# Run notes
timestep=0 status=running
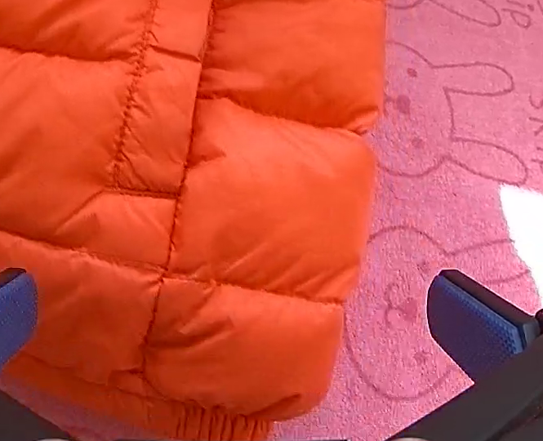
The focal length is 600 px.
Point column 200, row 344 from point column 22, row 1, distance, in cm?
11.4 cm.

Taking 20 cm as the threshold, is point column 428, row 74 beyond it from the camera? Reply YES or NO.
YES.

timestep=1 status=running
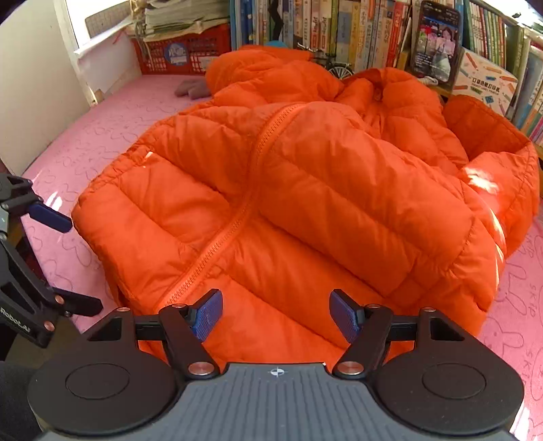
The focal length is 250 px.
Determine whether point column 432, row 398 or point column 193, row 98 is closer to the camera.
Point column 432, row 398.

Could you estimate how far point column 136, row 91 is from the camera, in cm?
54.0 cm.

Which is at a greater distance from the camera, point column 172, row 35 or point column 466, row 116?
Point column 172, row 35.

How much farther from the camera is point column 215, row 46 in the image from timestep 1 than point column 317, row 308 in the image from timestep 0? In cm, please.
28.6 cm.

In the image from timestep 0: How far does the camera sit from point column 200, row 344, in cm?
17.0 cm.

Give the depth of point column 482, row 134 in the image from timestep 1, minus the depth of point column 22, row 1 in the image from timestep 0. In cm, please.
9.1 cm.

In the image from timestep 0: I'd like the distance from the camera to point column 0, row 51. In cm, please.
16.6 cm.

